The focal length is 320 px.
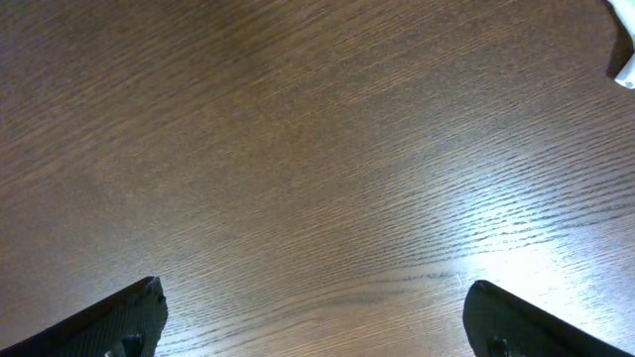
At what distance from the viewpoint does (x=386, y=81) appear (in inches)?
7.19

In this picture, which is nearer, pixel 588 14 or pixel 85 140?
pixel 588 14

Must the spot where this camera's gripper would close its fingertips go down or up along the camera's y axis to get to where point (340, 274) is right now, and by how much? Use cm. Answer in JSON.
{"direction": "down", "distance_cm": 3.3}

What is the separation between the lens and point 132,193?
8.43 inches

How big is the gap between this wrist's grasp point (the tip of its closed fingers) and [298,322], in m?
0.165

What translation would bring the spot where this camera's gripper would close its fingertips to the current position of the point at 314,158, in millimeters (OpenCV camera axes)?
(0, -47, 105)

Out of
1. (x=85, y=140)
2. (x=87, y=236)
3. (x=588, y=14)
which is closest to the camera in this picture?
(x=588, y=14)

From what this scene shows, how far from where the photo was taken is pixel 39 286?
244 mm

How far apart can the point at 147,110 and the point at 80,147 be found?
0.054m

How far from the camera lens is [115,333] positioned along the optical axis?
7.2 centimetres

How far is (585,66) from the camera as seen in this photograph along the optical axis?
17.5cm

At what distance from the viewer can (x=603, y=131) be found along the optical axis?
18.6cm

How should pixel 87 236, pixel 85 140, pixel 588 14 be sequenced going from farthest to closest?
pixel 87 236 → pixel 85 140 → pixel 588 14

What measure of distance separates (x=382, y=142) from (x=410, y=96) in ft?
0.100

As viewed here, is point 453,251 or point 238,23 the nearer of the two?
point 238,23

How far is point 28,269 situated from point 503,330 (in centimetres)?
30.8

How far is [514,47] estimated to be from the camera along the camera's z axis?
0.173 m

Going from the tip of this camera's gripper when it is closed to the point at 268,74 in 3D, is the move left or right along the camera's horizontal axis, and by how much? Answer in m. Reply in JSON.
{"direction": "left", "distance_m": 0.026}

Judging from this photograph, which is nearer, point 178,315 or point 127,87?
point 127,87

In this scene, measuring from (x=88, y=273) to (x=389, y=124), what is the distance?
0.241 m

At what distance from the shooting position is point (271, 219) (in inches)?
8.46

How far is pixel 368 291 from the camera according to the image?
0.752 ft

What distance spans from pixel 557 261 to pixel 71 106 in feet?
1.080

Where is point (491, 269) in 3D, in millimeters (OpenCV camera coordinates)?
(121, 63, 219)

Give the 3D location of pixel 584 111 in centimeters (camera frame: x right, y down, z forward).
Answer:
(15.5, -3.8, 18.3)

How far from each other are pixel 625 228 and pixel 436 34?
17.6 centimetres

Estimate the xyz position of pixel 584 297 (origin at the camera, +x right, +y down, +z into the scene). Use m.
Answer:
(0.189, 0.084, 0.223)
